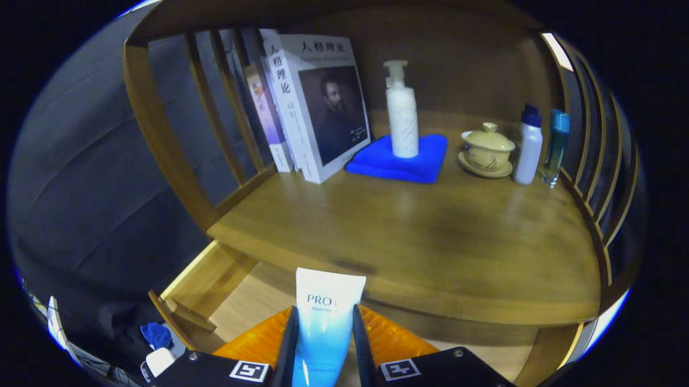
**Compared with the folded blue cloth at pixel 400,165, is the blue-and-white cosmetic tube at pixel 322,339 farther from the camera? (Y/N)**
N

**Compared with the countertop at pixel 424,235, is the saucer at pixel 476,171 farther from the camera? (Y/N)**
Y

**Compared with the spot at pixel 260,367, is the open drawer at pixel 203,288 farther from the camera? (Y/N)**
Y

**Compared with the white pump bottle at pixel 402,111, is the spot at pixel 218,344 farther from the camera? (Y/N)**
N

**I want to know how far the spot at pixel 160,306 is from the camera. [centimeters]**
16.5 cm

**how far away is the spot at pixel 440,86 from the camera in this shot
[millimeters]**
338 mm

